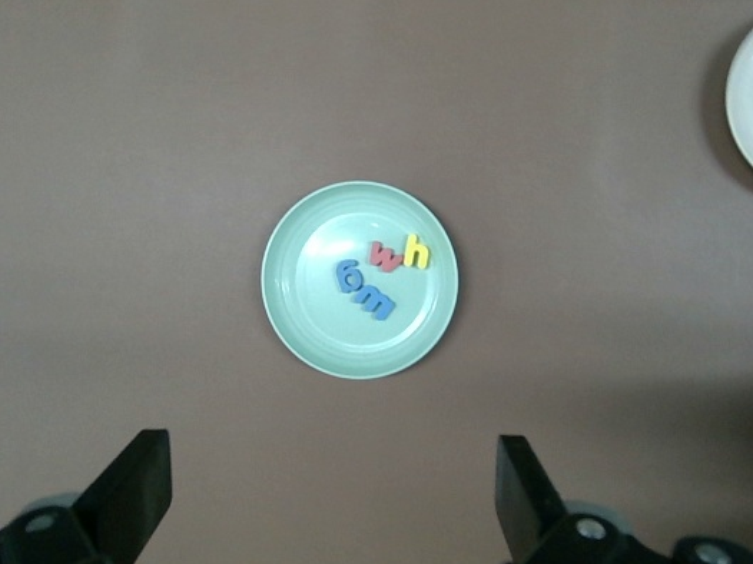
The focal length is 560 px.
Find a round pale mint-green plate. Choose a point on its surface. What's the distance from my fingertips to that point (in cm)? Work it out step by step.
Where the fingertips would meet: at (334, 462), depth ≈ 16.4 cm
Round pale mint-green plate: at (341, 338), depth ≈ 58.2 cm
Forward = object depth - fingertip depth = 58.2 - 16.4 = 41.8 cm
Right of the fingertips ≈ -1.9 cm
Down from the fingertips ≈ 2.8 cm
Straight-line distance = √(forward² + right² + down²) = √(41.8² + (-1.9)² + 2.8²) = 41.9 cm
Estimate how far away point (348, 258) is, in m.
0.584
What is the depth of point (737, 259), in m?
0.549
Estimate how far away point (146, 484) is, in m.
0.135
